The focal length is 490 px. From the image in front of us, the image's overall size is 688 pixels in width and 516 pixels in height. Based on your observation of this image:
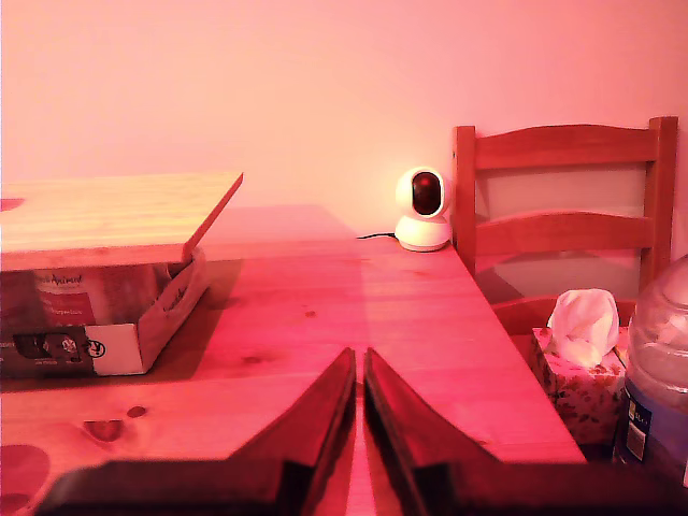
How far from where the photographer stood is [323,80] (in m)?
0.74

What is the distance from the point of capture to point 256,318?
558 mm

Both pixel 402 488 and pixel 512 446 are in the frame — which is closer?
pixel 402 488

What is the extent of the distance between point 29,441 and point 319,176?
52.8 centimetres

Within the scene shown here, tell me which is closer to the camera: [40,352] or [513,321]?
[40,352]

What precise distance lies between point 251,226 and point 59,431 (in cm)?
45.9

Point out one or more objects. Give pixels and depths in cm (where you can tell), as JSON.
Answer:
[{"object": "tissue box", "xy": [581, 371]}, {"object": "wooden chair", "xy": [564, 215], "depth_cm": 86.7}, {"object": "shelf", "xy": [109, 215], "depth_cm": 45.8}]

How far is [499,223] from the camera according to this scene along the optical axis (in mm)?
849

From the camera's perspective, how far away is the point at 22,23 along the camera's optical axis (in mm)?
665

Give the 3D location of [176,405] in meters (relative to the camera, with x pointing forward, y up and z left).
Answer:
(0.418, -0.126, 0.147)

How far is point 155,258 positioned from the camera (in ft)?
1.27

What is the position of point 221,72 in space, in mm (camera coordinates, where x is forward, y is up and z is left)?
(714, 270, 187)

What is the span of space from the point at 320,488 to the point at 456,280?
58.2 centimetres

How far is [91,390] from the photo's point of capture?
443 mm

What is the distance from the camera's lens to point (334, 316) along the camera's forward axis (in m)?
0.56

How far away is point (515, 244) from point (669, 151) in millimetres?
304

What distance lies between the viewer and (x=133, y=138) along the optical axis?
2.409 ft

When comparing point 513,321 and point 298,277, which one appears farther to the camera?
point 513,321
